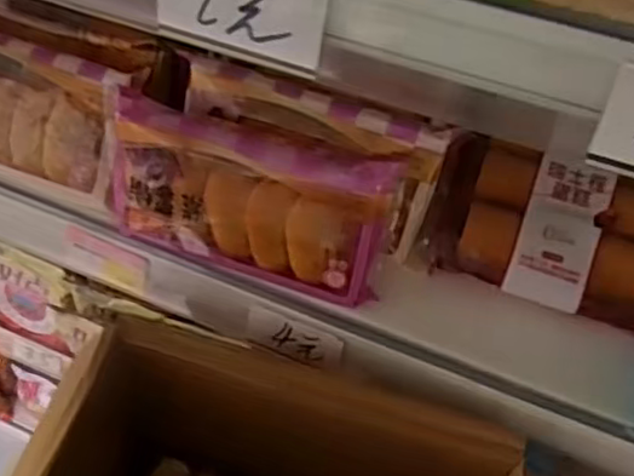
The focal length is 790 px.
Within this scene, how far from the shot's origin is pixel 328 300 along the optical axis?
0.522 meters

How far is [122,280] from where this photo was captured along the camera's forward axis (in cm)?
57.2

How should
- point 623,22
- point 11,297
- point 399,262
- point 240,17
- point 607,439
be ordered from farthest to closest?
1. point 11,297
2. point 399,262
3. point 607,439
4. point 240,17
5. point 623,22

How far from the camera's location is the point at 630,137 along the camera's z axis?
10.49 inches

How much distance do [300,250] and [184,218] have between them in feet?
0.268

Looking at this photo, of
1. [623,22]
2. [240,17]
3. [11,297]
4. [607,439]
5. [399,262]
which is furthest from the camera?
[11,297]

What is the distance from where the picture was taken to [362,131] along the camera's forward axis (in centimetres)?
50.4

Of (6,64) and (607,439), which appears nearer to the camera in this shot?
(607,439)

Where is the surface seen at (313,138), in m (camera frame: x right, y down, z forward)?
(-0.002, -0.065, 0.513)

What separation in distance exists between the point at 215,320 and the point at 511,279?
0.248 m

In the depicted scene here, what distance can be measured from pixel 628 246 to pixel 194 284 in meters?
0.325

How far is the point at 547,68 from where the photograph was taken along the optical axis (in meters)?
0.267

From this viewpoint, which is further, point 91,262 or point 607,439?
point 91,262

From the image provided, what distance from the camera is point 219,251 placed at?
533 millimetres

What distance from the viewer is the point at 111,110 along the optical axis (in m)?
0.506

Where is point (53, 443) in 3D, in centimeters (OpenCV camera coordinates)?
(-15.3, 12.0, 45.8)

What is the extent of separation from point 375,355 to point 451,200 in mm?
114

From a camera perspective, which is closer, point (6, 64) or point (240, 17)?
point (240, 17)

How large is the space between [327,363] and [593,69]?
12.88 inches

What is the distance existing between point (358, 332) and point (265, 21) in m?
0.274

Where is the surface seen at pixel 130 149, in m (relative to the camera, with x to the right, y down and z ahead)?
(-0.122, -0.058, 0.510)

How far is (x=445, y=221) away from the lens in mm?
530

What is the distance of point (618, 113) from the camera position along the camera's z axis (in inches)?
10.42
